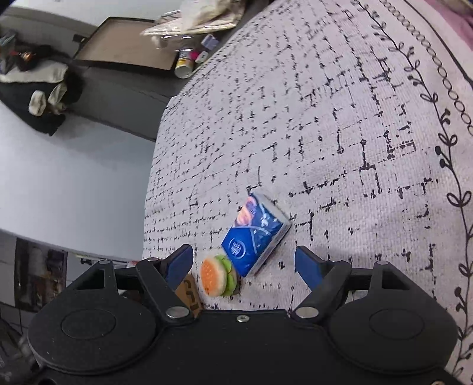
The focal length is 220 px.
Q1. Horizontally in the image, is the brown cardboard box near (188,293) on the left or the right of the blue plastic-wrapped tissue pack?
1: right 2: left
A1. 2

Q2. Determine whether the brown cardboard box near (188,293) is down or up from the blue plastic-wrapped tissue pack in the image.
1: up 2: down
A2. 2

